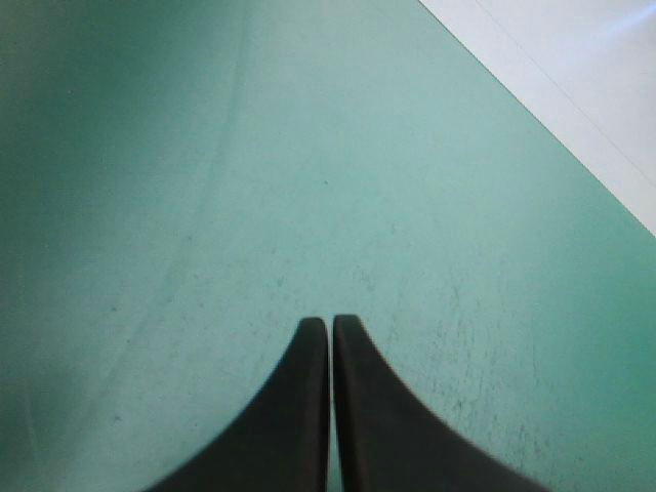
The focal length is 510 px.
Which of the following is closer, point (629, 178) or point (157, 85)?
point (157, 85)

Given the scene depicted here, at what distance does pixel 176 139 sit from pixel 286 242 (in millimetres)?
93

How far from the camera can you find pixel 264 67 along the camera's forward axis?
0.368 metres

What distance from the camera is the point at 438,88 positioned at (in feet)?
1.621

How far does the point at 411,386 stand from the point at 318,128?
0.651 ft

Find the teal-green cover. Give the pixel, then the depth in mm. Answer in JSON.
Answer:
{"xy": [308, 155], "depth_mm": 366}

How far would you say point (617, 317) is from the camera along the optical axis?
0.561 m

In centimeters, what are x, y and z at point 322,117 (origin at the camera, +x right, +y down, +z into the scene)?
(-0.1, -7.9, 38.7)

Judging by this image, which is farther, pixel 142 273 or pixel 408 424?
pixel 142 273

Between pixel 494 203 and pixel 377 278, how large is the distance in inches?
7.27

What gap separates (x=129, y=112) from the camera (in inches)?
11.58

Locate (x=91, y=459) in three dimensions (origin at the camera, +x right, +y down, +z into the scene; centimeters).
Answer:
(-10.4, 10.7, 23.0)

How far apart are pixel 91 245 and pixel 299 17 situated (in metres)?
0.249

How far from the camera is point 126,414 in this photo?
9.62 inches

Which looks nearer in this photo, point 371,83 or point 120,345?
point 120,345

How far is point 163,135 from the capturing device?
0.302 meters

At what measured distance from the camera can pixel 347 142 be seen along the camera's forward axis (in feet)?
1.294

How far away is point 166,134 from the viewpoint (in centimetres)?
30.4
